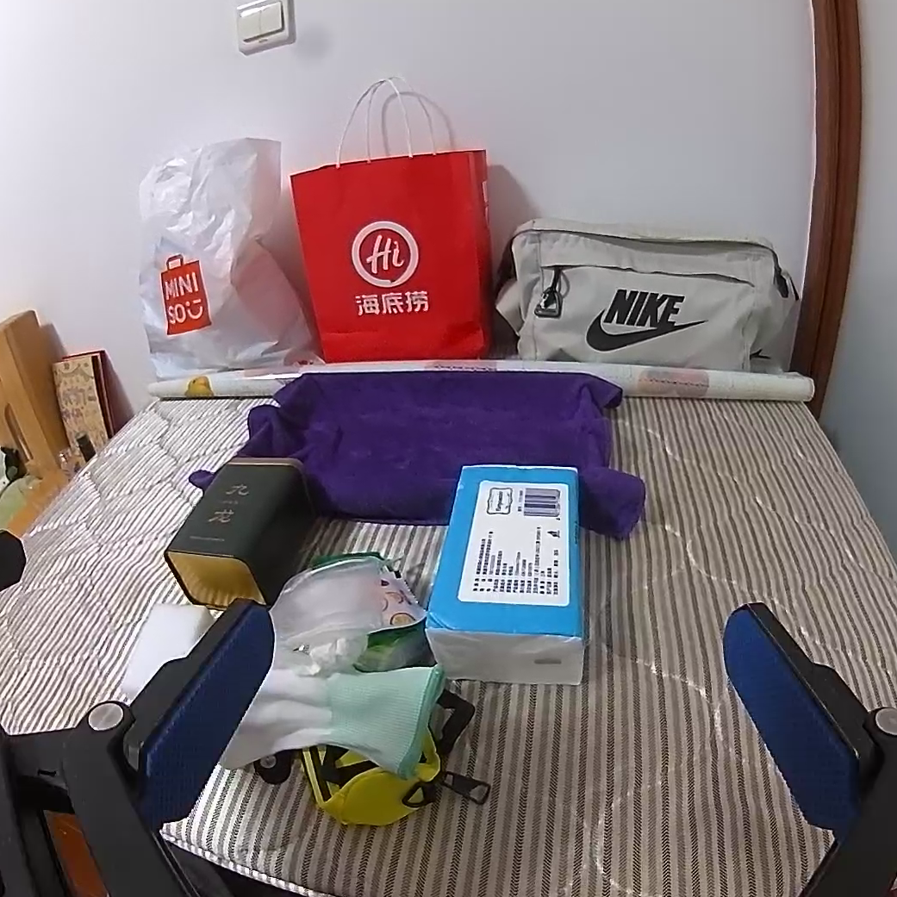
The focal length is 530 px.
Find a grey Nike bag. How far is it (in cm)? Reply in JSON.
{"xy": [596, 295], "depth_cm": 59.5}
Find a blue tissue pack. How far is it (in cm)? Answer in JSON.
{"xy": [505, 610], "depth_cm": 29.0}
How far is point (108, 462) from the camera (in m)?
0.54
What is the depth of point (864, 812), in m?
0.04
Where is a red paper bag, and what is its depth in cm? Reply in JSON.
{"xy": [395, 233], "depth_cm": 59.3}
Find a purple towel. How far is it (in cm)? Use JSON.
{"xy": [381, 443], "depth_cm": 53.5}
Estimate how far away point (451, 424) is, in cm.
55.9
